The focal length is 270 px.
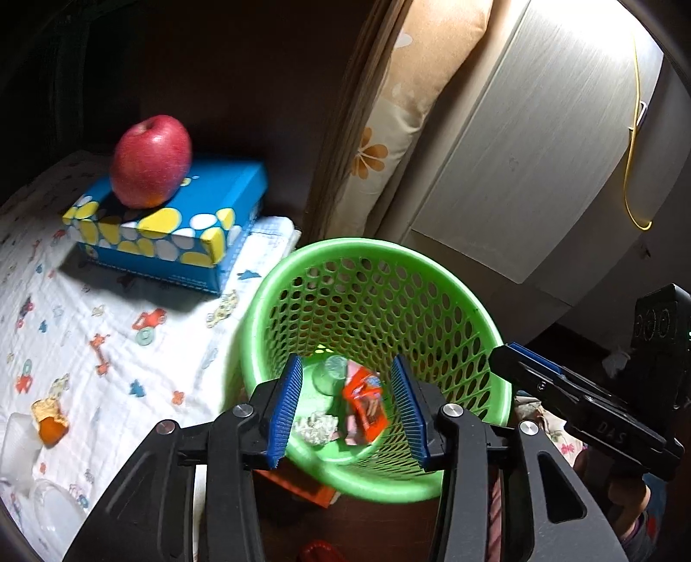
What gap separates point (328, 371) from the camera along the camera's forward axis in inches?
15.50

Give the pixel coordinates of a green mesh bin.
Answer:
(474, 342)

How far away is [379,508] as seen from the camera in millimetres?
602

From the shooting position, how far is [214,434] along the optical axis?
6.3 cm

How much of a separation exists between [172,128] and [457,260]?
63.1 centimetres

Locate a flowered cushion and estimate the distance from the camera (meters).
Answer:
(401, 113), 0.458 meters

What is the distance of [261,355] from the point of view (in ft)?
0.60

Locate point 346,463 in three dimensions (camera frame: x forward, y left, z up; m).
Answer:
(0.343, -0.002, -0.255)

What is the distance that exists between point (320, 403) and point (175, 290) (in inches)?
10.80

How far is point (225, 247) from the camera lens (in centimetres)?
21.8

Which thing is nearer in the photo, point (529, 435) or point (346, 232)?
point (529, 435)

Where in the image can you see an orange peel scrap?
(49, 422)

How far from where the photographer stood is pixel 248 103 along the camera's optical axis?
23.2 centimetres

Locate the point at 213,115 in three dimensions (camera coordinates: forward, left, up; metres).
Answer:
(0.242, 0.160, 0.218)

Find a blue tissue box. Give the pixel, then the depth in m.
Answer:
[172, 234], 0.182 m

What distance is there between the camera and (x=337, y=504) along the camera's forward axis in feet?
1.93

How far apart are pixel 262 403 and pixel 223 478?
0.125ft

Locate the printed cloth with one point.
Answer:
(108, 324)

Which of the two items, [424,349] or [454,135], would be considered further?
[454,135]

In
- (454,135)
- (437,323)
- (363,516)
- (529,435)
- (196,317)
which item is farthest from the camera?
(363,516)

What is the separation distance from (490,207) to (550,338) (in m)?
1.36

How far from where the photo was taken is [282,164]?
0.948 ft

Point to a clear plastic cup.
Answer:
(330, 374)
